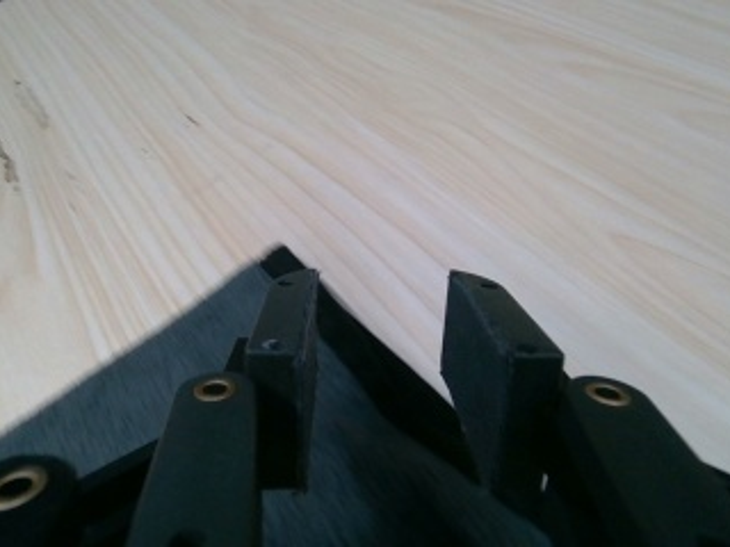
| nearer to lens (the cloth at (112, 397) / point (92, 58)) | the cloth at (112, 397) |
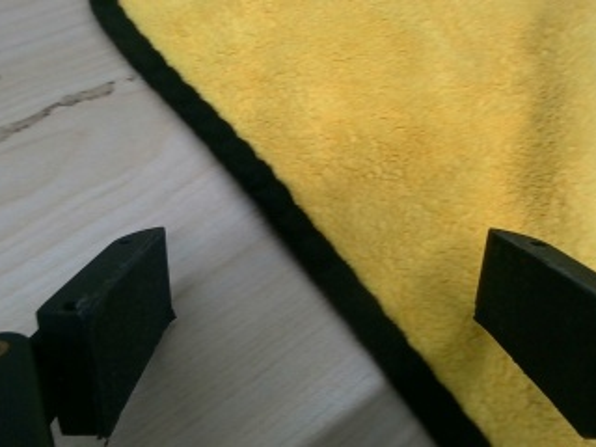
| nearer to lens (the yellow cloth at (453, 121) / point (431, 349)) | point (431, 349) |
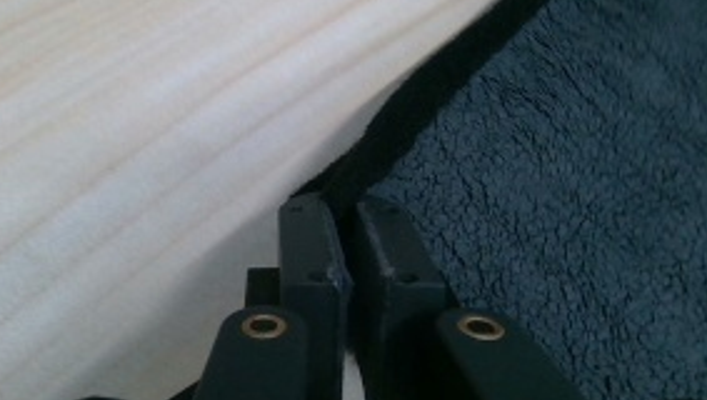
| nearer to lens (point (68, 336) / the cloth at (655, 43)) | point (68, 336) |
